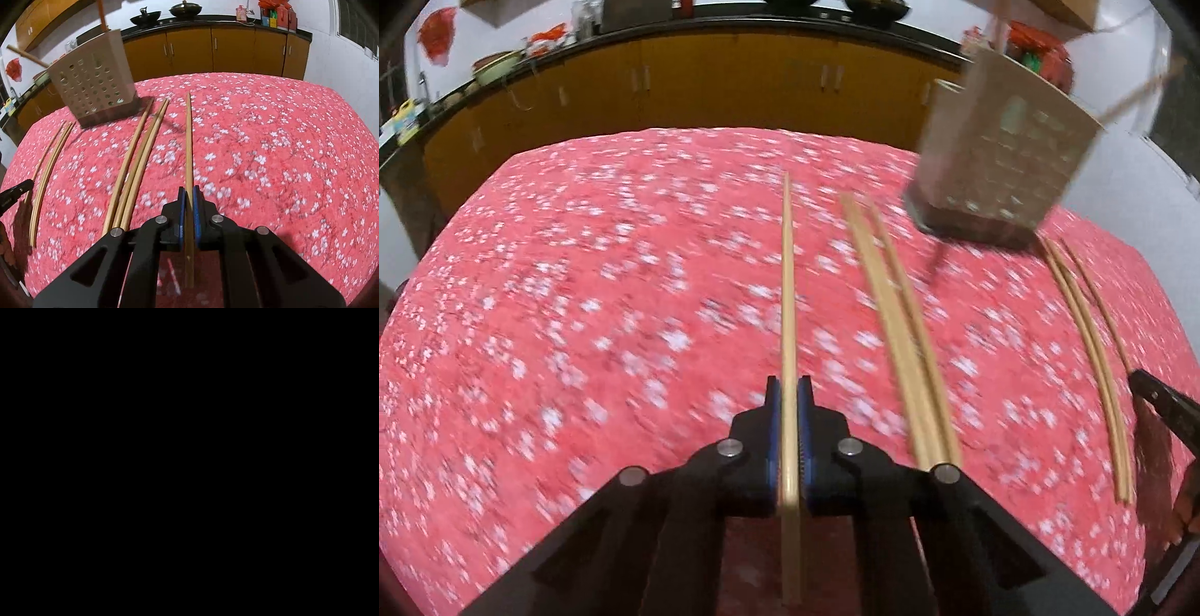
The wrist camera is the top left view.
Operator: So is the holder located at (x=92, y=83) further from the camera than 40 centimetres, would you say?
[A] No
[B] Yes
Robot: [A] No
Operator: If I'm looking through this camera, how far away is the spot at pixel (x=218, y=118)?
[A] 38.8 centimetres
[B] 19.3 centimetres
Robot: [B] 19.3 centimetres
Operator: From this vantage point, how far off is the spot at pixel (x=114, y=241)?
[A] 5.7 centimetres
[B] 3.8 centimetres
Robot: [A] 5.7 centimetres
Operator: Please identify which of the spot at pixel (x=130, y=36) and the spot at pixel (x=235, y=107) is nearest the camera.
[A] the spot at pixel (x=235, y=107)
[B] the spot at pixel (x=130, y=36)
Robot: [A] the spot at pixel (x=235, y=107)
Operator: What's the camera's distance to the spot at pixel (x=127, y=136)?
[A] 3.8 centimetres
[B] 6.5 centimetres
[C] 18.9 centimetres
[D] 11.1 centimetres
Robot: [C] 18.9 centimetres
